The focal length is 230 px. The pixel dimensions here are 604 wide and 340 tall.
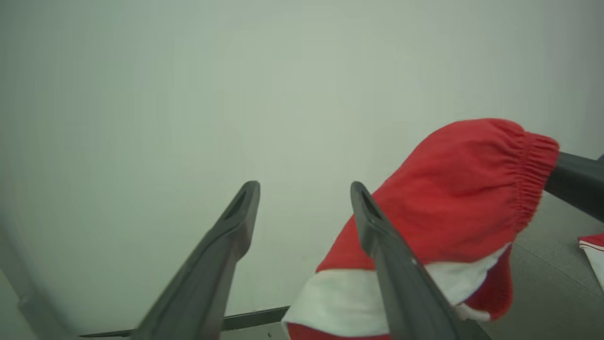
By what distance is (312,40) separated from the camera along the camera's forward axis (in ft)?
1.40

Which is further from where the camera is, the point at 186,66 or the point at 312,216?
the point at 312,216

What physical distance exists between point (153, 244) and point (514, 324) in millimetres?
786

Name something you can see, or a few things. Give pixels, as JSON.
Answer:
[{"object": "clothing", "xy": [453, 202]}]

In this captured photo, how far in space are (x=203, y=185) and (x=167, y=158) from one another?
8.8cm

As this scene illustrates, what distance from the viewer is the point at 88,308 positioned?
540mm

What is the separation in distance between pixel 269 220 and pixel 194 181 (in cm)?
18.9

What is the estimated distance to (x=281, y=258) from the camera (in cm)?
59.2

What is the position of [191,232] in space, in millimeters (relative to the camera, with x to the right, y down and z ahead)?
(-259, 120, 520)

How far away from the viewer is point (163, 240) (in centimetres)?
51.3

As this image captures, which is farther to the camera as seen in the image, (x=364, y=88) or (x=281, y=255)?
(x=281, y=255)

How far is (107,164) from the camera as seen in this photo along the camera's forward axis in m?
0.43

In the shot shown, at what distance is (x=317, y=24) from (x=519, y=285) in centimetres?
64.1

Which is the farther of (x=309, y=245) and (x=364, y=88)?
(x=309, y=245)

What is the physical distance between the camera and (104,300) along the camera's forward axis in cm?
53.9

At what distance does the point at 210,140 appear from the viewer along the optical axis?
0.46m

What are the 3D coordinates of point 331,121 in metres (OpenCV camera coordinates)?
(0.057, -0.127, 0.487)

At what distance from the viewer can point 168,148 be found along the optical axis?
1.469 ft
